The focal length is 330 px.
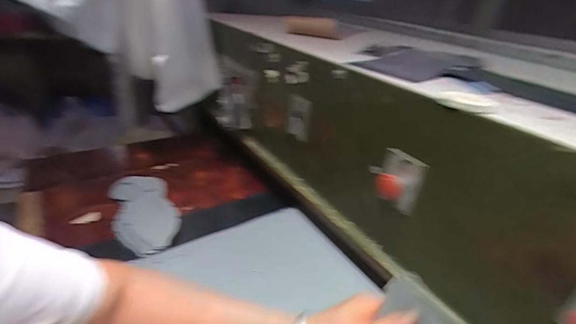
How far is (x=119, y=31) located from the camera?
29.83 inches

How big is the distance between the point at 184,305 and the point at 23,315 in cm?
13.2

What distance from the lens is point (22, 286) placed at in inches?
9.53

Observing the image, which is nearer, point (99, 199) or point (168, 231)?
point (168, 231)

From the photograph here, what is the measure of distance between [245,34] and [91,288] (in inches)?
25.10

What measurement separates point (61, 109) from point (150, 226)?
2.863ft

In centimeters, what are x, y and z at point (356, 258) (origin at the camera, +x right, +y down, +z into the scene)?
(12.5, 17.5, 60.0)

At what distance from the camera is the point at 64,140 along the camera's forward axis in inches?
51.32

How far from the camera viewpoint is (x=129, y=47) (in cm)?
78.3

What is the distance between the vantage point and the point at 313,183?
739 mm

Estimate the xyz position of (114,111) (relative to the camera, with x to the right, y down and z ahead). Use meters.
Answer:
(-0.806, -0.234, 1.538)

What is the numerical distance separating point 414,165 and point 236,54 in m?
0.597

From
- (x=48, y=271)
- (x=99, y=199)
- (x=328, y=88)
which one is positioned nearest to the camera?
(x=48, y=271)

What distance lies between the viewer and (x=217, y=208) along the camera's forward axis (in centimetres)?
78.5

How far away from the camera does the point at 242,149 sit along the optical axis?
0.897 metres

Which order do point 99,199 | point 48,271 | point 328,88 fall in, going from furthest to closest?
point 99,199 > point 328,88 > point 48,271

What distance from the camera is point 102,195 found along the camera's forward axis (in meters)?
0.771

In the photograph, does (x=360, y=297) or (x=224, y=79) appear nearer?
(x=360, y=297)

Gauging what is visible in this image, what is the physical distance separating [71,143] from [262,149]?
3.031 ft

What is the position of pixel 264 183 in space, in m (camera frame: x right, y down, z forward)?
(-0.062, 0.055, 0.855)

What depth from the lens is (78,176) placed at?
872 mm

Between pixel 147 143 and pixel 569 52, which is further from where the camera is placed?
pixel 569 52

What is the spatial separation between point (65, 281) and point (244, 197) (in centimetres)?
56.6
